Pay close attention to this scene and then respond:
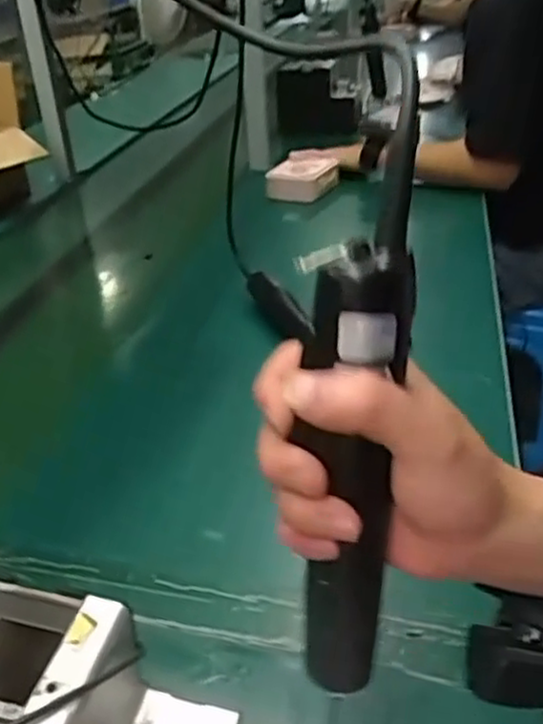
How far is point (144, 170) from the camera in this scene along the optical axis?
177.5 centimetres

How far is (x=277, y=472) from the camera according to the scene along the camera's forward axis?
294 mm

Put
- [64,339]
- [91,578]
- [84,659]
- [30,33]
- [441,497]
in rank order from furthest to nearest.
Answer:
[30,33]
[64,339]
[91,578]
[84,659]
[441,497]

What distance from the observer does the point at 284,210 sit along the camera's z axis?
4.097 ft

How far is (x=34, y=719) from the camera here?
285 millimetres

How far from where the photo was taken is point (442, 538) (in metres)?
0.300

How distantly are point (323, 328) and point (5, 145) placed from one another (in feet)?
4.065

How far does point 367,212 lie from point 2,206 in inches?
29.75

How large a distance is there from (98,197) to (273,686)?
165.6cm

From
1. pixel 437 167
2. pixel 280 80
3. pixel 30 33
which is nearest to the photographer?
pixel 437 167

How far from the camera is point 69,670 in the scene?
1.007ft

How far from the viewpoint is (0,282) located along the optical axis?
1.270 meters

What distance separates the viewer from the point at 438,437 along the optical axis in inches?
10.70

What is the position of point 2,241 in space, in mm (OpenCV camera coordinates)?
(-484, -215, 1249)

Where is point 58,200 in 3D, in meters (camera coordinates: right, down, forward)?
(-0.470, -0.353, 1.547)

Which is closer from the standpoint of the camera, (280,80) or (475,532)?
(475,532)

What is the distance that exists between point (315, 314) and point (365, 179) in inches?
45.04

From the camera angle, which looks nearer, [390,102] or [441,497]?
[441,497]

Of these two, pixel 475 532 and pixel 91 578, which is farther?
pixel 91 578

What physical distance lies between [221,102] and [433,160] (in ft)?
1.564

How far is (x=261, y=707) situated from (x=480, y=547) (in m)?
0.225

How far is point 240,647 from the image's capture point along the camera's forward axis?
489 millimetres

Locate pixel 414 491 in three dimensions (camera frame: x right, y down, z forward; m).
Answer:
(0.055, 0.051, 0.286)
